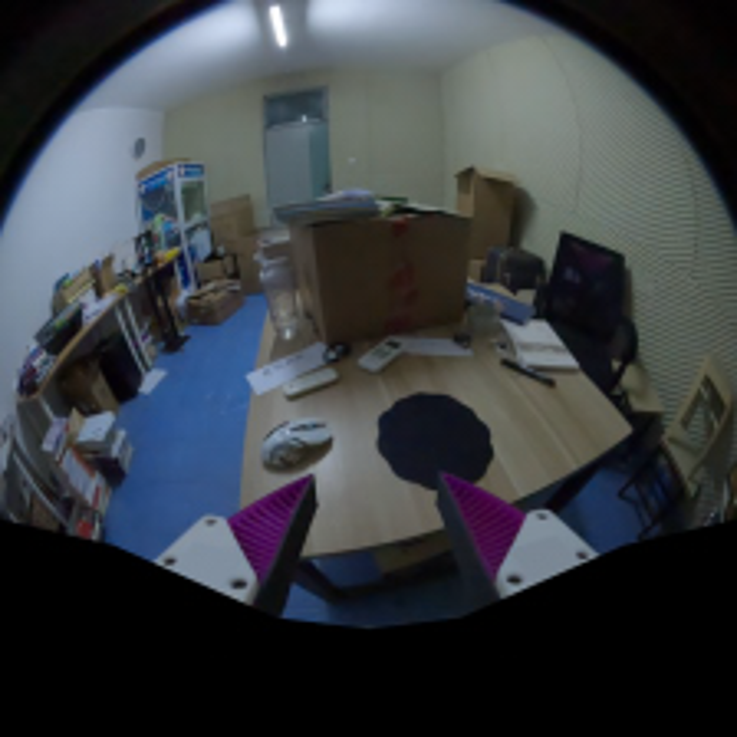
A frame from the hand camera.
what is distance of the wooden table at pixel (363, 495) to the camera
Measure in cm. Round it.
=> ~40cm
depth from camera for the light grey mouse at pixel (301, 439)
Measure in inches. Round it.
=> ~18in
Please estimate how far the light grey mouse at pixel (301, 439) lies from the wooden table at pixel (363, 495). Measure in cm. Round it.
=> ~14cm
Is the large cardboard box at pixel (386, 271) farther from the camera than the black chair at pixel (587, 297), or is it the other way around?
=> The black chair
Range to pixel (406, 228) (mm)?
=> ~603mm
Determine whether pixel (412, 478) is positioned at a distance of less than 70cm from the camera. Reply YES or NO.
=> YES
